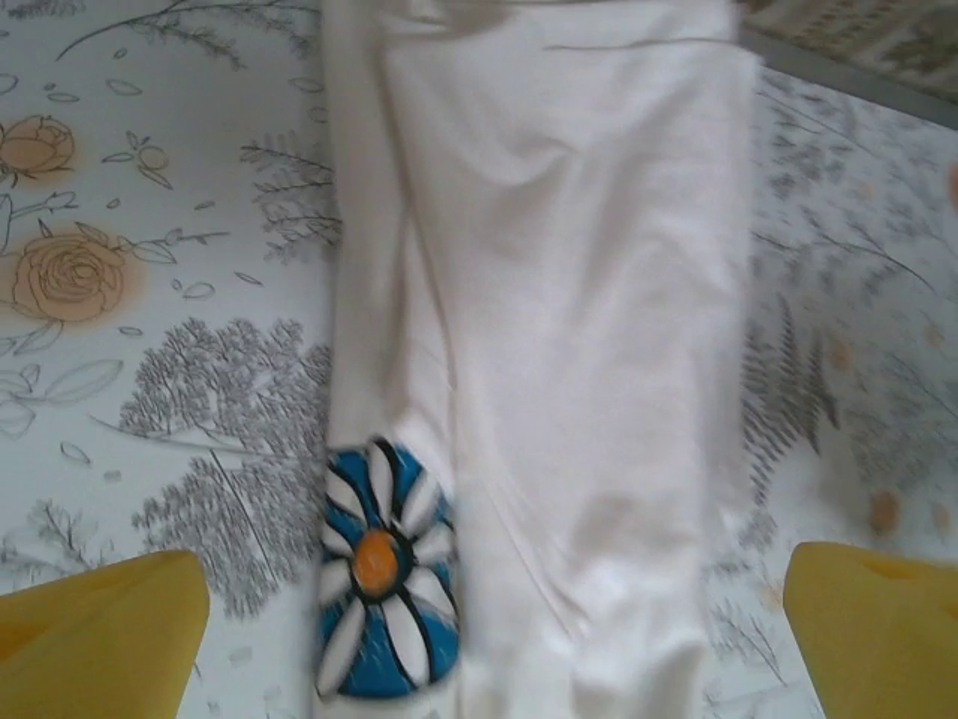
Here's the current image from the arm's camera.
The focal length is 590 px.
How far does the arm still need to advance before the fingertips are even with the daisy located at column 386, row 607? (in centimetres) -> 4.6 centimetres
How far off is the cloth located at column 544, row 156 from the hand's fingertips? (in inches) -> 6.3 inches
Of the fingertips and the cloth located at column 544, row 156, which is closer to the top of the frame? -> the cloth located at column 544, row 156
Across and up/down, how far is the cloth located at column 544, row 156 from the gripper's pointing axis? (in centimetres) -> right by 1.9 centimetres, up by 4.6 centimetres
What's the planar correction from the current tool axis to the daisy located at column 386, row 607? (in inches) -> left by 1.1 inches, down by 2.4 inches
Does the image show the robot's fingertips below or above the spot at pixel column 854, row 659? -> above
